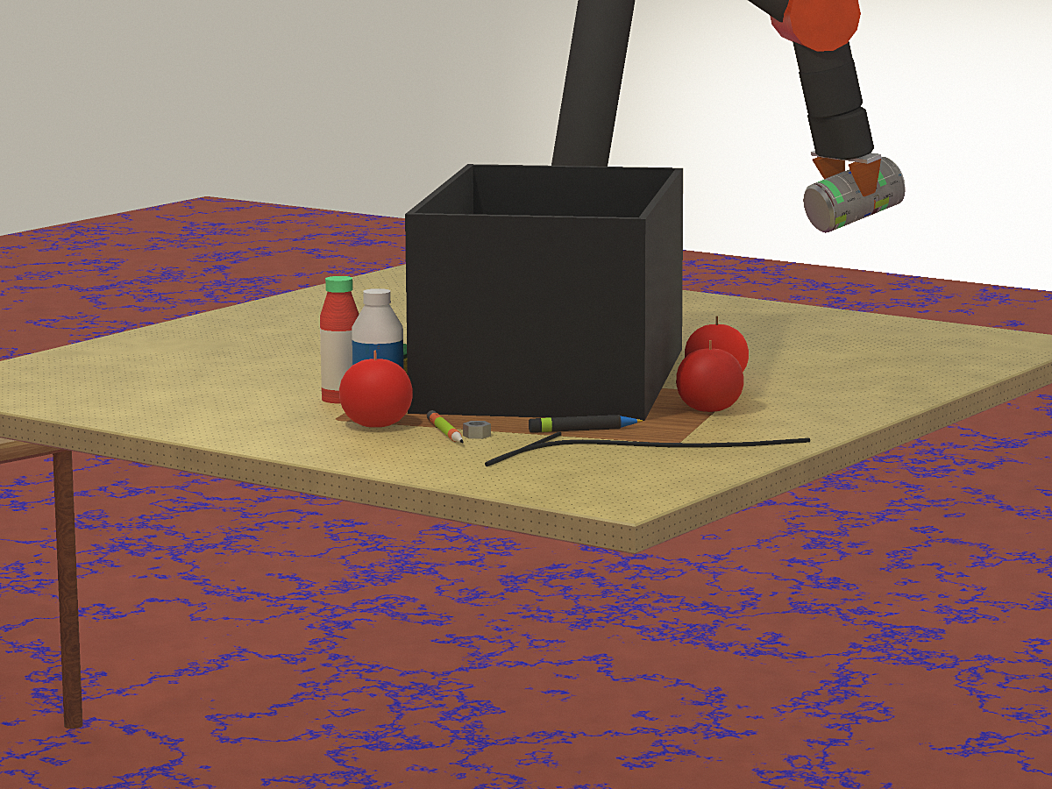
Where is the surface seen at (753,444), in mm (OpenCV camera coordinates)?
(236, 51, 3041)

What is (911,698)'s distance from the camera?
4.535 m

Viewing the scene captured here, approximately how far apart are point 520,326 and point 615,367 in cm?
11.2

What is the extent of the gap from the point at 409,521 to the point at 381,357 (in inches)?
94.71

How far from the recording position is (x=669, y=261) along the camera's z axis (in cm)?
335.4

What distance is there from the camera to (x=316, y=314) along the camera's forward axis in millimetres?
3752

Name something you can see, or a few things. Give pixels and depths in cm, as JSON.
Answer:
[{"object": "marker", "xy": [579, 423], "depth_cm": 310.7}, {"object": "bottle", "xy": [336, 335], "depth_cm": 323.2}]

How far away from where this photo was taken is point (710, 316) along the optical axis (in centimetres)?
372.8

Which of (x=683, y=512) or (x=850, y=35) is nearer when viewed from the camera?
(x=683, y=512)

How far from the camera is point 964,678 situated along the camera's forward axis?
4626 millimetres

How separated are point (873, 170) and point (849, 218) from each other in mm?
69

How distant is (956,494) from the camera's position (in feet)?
18.867

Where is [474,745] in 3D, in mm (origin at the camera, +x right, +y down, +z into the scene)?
(-76, 519, 4332)

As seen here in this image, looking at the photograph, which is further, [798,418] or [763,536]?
[763,536]

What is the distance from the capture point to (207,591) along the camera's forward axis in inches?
201.67

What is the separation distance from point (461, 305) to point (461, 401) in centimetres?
10.7

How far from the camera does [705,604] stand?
5029mm
